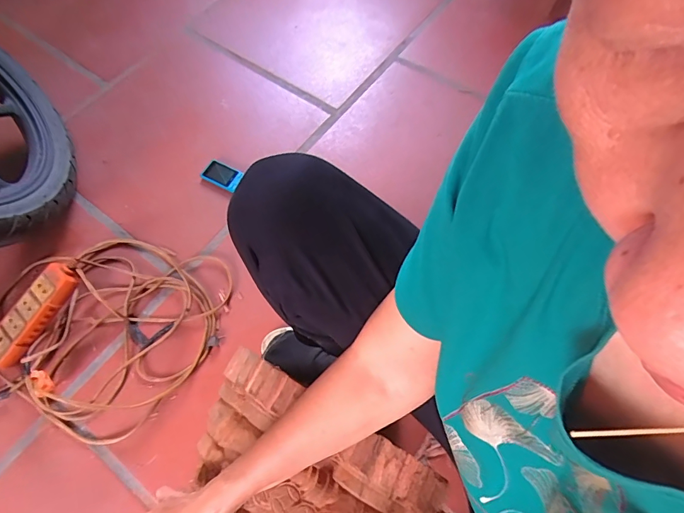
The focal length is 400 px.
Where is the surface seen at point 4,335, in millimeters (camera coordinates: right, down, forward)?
(-561, 132, 603)

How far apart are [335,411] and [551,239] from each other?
0.796ft

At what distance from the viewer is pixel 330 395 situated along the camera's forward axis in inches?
14.75

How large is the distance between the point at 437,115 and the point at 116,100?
2.436 ft

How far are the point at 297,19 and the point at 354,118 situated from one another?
15.40 inches

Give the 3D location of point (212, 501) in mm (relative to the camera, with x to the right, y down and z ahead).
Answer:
(-127, 238, 376)

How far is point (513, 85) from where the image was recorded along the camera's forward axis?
213 millimetres

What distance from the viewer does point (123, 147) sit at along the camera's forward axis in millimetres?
832

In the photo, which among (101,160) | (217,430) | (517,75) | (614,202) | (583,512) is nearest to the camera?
(614,202)

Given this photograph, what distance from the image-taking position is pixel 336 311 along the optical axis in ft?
1.171

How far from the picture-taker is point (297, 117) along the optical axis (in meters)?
0.921

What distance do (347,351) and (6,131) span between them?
864mm

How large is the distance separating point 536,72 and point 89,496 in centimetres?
75.5

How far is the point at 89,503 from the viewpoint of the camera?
1.855 feet

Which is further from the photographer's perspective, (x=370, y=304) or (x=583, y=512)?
(x=370, y=304)

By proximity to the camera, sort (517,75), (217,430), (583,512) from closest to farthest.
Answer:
(517,75) < (583,512) < (217,430)

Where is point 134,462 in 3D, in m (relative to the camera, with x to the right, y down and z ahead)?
(-0.328, 0.324, 0.595)

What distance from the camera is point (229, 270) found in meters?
0.751

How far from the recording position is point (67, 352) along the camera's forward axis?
647mm

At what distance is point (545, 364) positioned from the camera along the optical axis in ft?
0.806

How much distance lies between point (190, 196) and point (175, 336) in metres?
0.296

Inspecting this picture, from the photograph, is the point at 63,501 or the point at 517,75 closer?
the point at 517,75

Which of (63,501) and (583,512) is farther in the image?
(63,501)
